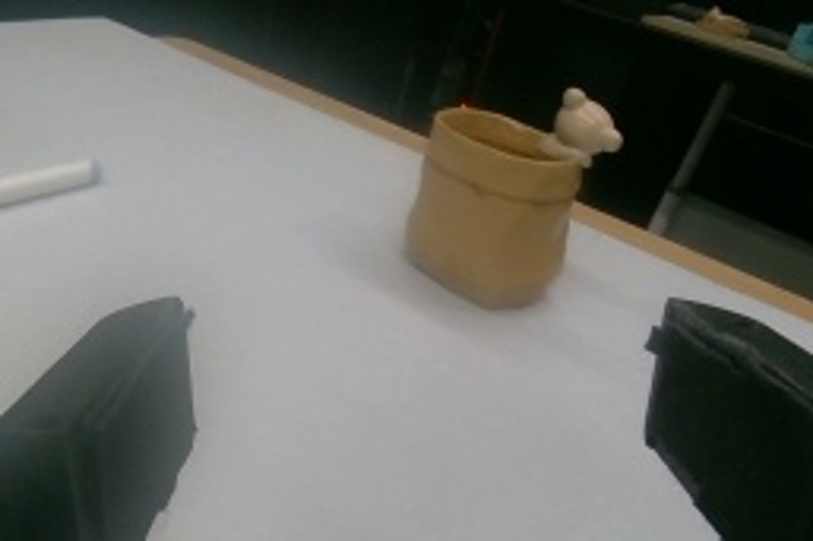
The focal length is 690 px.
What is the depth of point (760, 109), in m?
1.455
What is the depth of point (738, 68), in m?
1.032
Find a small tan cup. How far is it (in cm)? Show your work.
Position in the image: (491, 216)
Endpoints: (418, 192), (569, 230)
Apparent span = √((569 - 418)² + (230 - 192)²) = 156 px
Physical span ≈ 7.7 cm
Distance from the camera = focal length · physical span / apparent span = 690 · 7.7 / 156 = 34.1 cm
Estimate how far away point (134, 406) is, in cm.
7.8
